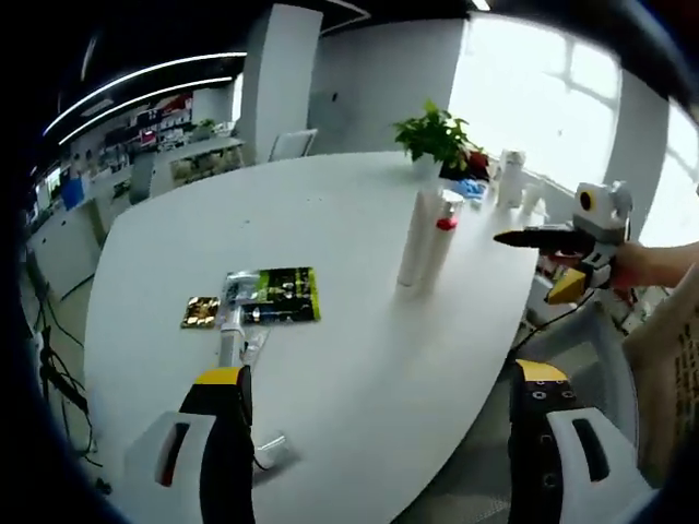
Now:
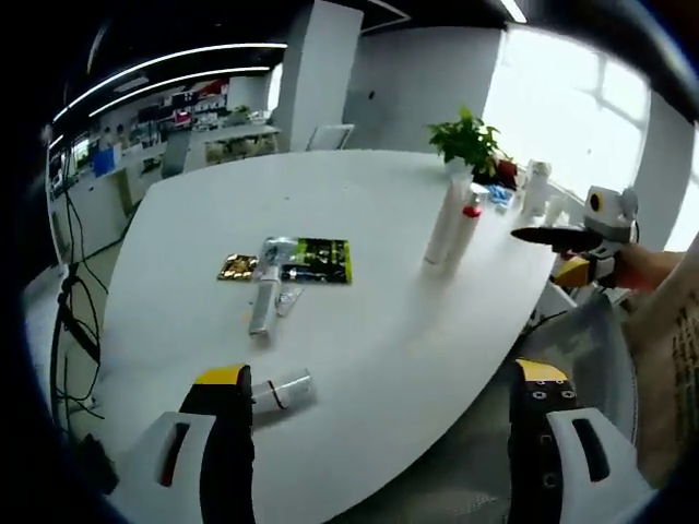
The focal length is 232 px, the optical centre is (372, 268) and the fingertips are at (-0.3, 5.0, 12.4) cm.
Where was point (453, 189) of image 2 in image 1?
[424, 200]
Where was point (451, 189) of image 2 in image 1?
[421, 200]
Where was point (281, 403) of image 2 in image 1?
[262, 465]
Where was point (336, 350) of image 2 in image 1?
[312, 401]
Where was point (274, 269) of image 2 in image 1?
[235, 314]
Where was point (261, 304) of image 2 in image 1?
[225, 357]
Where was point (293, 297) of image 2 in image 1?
[259, 343]
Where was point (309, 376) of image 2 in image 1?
[285, 436]
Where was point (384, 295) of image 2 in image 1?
[357, 329]
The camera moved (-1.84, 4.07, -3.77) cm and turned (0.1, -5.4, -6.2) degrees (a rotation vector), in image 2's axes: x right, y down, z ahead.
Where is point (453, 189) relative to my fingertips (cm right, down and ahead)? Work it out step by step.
Same point in image 1: (424, 200)
Lens distortion: too large to triangulate
Estimated depth ≈ 29.5 cm
Right of the camera ≈ 11.3 cm
Down from the camera ≈ -11.0 cm
From the fingertips = (right, down, depth) - fingertips = (11.3, -11.0, 29.5) - (-0.3, 5.0, 12.4) = (11.6, -16.0, 17.1) cm
Between the fingers? no
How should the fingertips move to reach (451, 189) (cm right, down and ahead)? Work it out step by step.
Same point in image 1: (421, 200)
Lens distortion: too large to triangulate
Estimated depth ≈ 29.5 cm
Right of the camera ≈ 10.9 cm
Down from the camera ≈ -10.9 cm
From the fingertips = (right, down, depth) - fingertips = (10.9, -10.9, 29.5) - (-0.3, 5.0, 12.4) = (11.2, -15.9, 17.1) cm
Between the fingers? no
